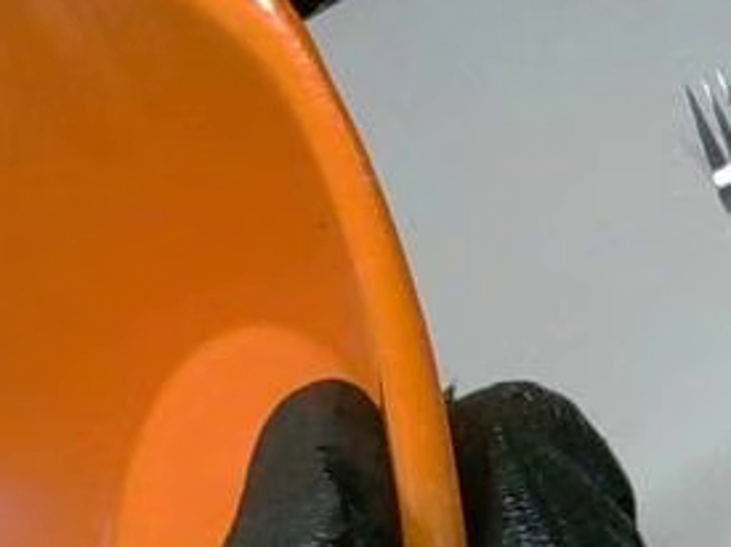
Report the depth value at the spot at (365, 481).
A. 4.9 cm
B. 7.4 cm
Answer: B
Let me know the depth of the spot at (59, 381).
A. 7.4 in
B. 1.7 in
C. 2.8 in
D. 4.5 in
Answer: A
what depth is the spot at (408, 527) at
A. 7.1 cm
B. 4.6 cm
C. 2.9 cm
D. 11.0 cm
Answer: A
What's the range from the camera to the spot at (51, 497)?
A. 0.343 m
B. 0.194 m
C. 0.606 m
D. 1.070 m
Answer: B
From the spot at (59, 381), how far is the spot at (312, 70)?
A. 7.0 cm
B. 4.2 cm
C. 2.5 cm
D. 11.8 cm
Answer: D
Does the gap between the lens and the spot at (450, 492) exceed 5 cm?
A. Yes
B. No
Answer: A
